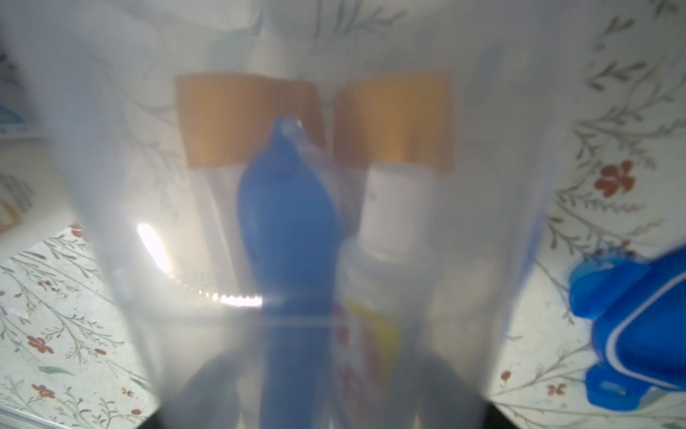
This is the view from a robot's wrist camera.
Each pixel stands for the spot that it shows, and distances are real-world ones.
> Can you measure the spot at x=603, y=146 to the spot at x=591, y=336?
9.9 cm
> Looking at this photo, what's the depth of the spot at x=531, y=91?
8.9 cm
> I'd like the distance from the camera to the spot at x=591, y=336.
13.0 cm
> distance from camera to the spot at x=223, y=408?
6.5 cm
> Compare the spot at x=579, y=35 with the spot at x=518, y=292: which one is closer to the camera?
the spot at x=579, y=35
> For this image, is the spot at x=603, y=146 less than 5 cm away from the camera? Reply YES or NO.
NO
> I'd like the distance from the camera to the spot at x=209, y=28.
9.0 cm
